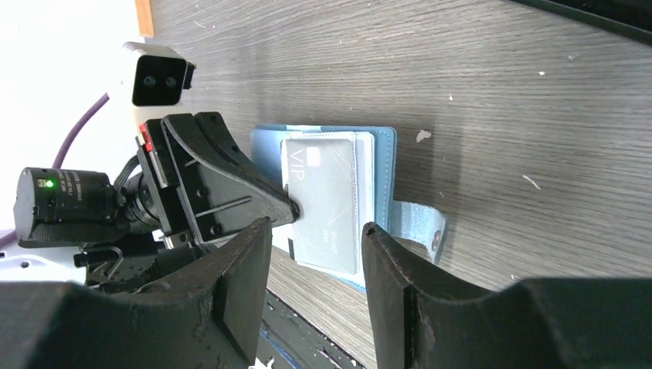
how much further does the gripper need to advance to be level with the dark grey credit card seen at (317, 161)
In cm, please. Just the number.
6.1
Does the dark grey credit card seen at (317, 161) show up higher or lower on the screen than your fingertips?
higher
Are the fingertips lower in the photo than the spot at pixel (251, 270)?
no
